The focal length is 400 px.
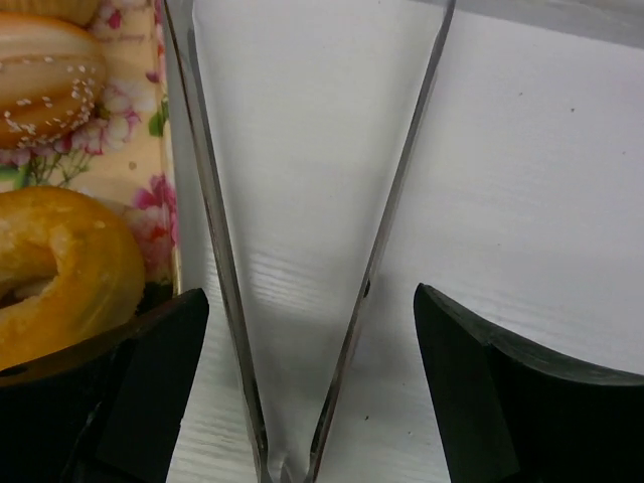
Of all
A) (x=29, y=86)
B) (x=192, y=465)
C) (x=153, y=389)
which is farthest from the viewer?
(x=192, y=465)

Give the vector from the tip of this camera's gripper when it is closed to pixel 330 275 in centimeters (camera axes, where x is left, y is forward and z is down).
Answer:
(-0.8, 2.4, -0.6)

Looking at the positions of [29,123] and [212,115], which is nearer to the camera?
[29,123]

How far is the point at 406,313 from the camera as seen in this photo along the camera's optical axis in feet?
0.559

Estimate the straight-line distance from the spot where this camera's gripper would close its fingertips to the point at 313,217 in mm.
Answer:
41

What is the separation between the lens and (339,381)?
16.7 centimetres

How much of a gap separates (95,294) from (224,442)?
0.083m

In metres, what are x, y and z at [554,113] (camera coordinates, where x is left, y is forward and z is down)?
(-0.106, 0.180, -0.060)

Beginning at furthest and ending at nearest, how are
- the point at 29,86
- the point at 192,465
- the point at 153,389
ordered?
the point at 192,465 > the point at 29,86 > the point at 153,389

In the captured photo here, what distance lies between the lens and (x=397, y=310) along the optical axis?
0.559 feet

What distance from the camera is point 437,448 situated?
16.3cm

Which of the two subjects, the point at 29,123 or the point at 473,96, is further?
the point at 473,96

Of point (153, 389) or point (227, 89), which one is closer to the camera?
point (153, 389)

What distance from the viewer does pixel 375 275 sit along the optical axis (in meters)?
0.172

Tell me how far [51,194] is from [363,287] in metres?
0.128

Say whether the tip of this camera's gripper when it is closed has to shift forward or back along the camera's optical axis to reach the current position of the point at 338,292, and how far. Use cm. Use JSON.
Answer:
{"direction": "forward", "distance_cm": 2.3}

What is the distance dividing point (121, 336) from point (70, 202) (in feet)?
0.252

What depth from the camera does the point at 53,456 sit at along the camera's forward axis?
0.067m

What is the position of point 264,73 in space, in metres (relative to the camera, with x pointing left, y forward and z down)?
(0.028, 0.185, -0.080)

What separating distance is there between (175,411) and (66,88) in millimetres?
124

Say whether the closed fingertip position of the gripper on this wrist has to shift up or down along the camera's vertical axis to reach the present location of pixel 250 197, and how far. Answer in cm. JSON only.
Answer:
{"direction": "up", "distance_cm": 4.0}

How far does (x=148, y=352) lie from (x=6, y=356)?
0.057 m

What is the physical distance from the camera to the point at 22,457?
62 millimetres

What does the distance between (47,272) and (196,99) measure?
3.79 inches

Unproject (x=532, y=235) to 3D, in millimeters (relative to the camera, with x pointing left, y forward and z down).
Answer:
(-91, 173, -4)

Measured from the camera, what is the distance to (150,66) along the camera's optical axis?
182 millimetres

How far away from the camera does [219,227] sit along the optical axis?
17.6 cm
